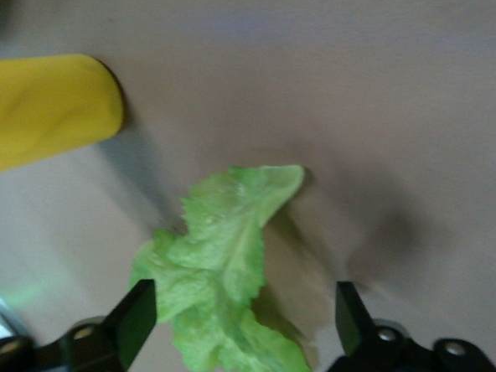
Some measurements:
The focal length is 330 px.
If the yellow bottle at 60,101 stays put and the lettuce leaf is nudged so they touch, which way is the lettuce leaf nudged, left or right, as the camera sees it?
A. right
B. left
B. left
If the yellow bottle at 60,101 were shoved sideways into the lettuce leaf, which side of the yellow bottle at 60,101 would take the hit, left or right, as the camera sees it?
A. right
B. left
A. right
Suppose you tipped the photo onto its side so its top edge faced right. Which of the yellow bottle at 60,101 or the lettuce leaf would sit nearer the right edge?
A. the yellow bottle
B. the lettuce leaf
A. the yellow bottle
